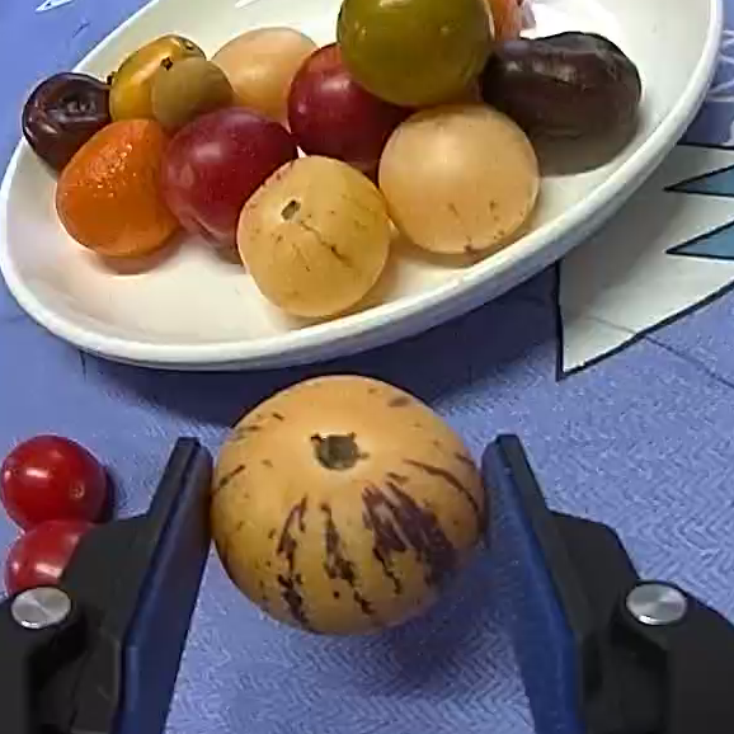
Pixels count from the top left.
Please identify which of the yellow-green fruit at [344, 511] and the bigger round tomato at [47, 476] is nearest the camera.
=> The yellow-green fruit
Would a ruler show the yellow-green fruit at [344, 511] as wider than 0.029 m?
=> Yes
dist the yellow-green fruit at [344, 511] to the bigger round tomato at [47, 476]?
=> 0.110 m
